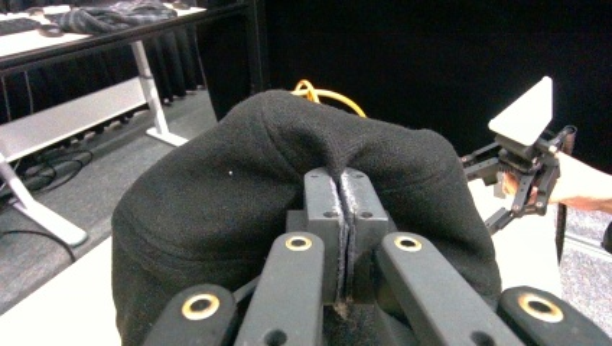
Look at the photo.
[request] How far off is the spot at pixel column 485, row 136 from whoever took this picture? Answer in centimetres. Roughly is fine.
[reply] About 140 centimetres.
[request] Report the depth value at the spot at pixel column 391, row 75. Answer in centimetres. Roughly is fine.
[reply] About 145 centimetres.
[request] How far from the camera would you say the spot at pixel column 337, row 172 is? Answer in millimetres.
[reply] About 100 millimetres.
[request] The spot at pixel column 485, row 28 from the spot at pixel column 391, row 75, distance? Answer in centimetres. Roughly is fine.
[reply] About 41 centimetres.
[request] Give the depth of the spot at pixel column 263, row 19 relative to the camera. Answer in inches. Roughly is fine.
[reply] About 59 inches.
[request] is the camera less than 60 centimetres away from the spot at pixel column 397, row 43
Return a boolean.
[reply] False
